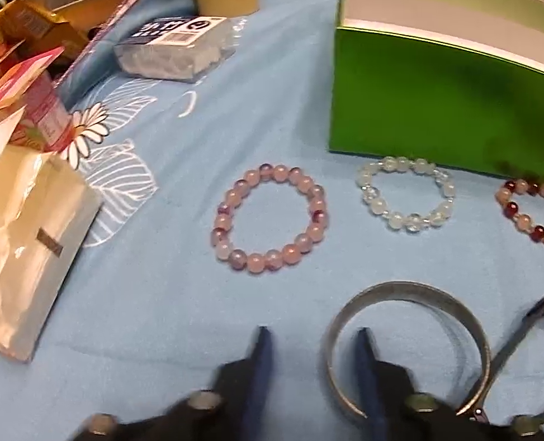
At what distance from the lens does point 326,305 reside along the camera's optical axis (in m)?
0.132

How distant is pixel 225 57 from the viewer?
0.251 m

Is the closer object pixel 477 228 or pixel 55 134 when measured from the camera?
pixel 477 228

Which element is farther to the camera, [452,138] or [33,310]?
[452,138]

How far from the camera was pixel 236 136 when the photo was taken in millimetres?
194

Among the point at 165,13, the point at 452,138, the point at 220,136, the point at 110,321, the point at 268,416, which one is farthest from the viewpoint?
the point at 165,13

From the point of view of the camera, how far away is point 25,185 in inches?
4.80

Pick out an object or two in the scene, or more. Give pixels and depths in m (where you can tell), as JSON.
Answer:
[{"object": "pale bead bracelet", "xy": [406, 195]}, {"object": "silver bangle", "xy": [409, 343]}, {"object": "blue-clothed desk", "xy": [177, 298], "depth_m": 0.138}, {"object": "green box", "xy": [490, 120], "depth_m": 0.138}, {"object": "pink bead bracelet", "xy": [270, 219]}]

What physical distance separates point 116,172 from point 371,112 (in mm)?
143

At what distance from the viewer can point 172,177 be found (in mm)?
179

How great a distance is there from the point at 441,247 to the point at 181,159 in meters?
0.142

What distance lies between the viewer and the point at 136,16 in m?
0.247

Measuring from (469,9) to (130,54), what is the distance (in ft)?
0.997

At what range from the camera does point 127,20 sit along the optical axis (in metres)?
0.242

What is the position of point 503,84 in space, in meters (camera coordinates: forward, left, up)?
(0.120, -0.101, 0.064)

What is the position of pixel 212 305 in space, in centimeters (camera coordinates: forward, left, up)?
(13.6, 2.5, -3.4)

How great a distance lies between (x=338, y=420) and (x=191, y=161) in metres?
0.147

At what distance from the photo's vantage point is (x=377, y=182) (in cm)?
16.8
